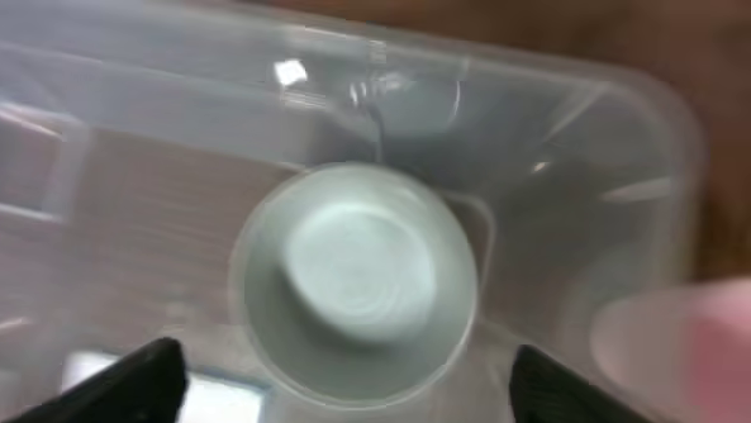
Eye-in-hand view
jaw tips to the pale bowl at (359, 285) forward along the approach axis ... 13 centimetres
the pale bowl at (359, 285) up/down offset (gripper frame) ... 6 centimetres down
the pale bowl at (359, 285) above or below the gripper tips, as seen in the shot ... above
